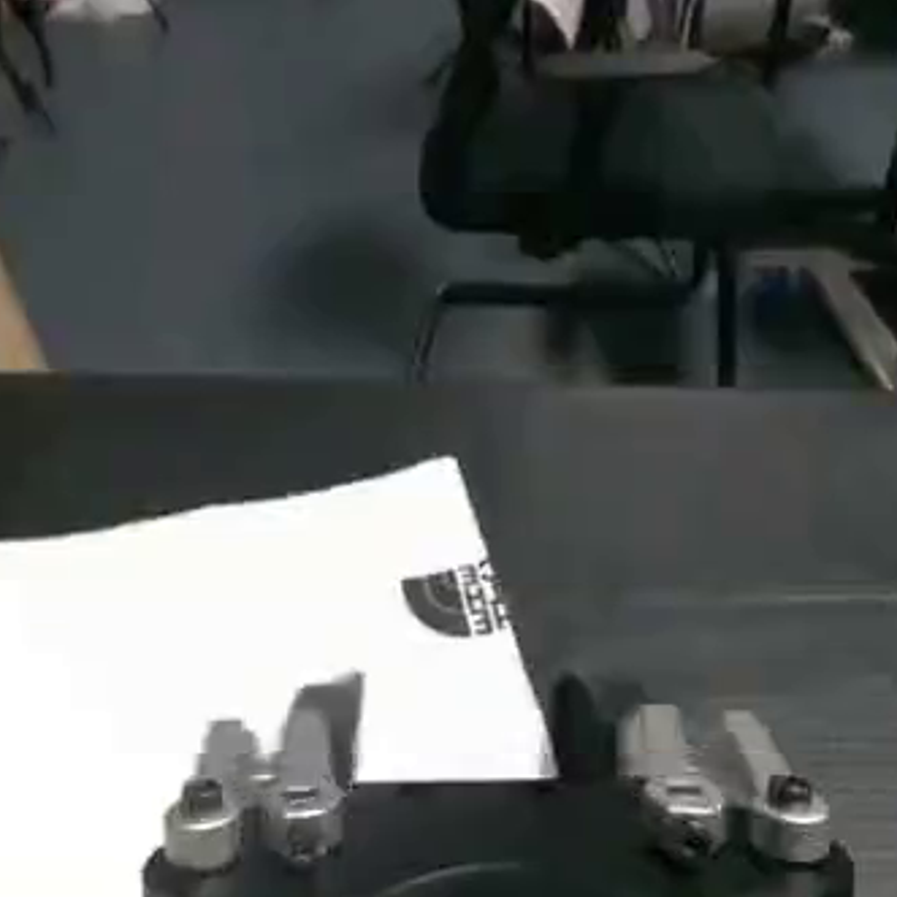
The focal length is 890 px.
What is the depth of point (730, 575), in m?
0.23
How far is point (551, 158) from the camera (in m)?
1.19
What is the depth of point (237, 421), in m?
0.30
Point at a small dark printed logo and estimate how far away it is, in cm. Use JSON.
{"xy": [456, 605], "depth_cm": 23.5}
